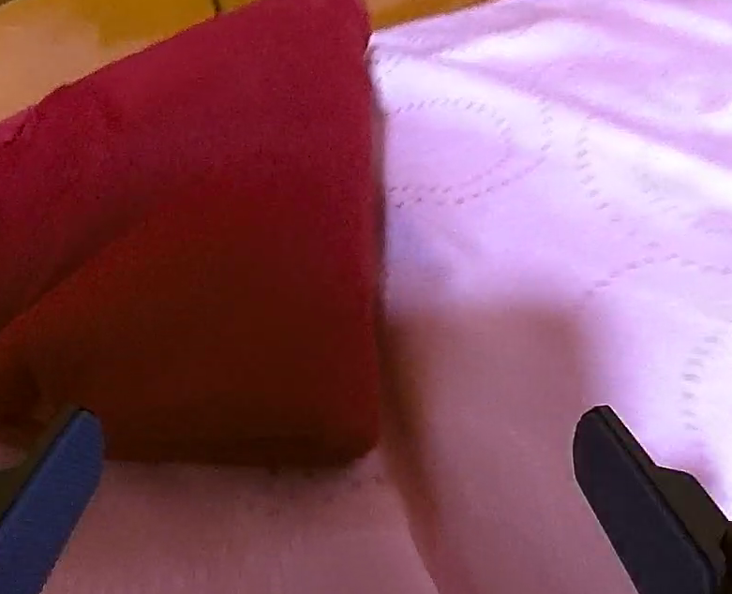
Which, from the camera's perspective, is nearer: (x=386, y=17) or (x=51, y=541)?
(x=51, y=541)

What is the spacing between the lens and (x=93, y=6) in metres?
0.442

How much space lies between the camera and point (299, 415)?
0.535 ft

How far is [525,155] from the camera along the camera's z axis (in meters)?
0.292

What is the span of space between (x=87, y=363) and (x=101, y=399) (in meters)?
0.012

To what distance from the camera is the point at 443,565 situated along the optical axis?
0.480ft

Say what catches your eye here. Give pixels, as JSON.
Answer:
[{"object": "garment", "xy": [172, 236]}]

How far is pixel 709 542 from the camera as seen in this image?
0.231 feet

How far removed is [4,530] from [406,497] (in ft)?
0.385

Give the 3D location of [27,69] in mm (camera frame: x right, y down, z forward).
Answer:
(-320, -211, 457)

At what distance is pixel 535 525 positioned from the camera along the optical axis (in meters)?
0.150

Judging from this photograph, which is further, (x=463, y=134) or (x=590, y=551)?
(x=463, y=134)

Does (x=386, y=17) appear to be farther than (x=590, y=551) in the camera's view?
Yes

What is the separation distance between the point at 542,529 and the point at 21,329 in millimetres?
174

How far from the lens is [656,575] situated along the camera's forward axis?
0.257 feet

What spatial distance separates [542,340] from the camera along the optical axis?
0.666 ft

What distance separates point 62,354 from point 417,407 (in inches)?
4.60

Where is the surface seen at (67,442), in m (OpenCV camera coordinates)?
(-0.053, 0.027, 0.094)
